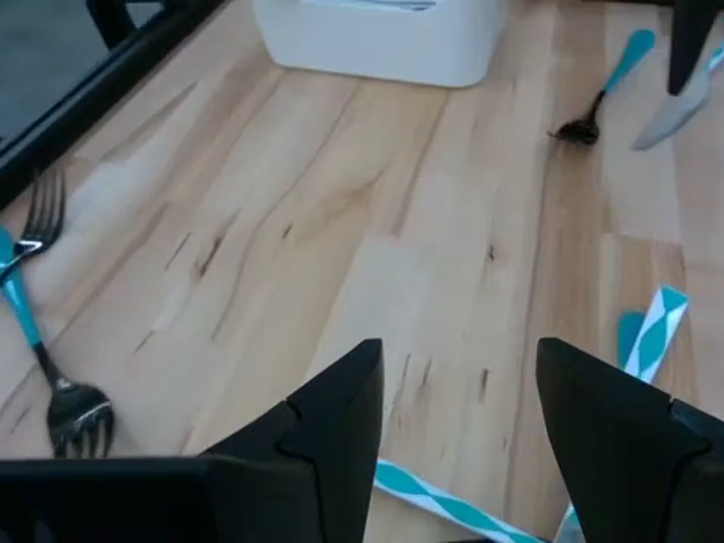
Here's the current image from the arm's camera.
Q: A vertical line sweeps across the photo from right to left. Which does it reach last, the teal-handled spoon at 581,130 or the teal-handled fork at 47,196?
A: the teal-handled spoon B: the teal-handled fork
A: B
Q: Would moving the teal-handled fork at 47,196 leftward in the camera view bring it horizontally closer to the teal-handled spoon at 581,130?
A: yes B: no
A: B
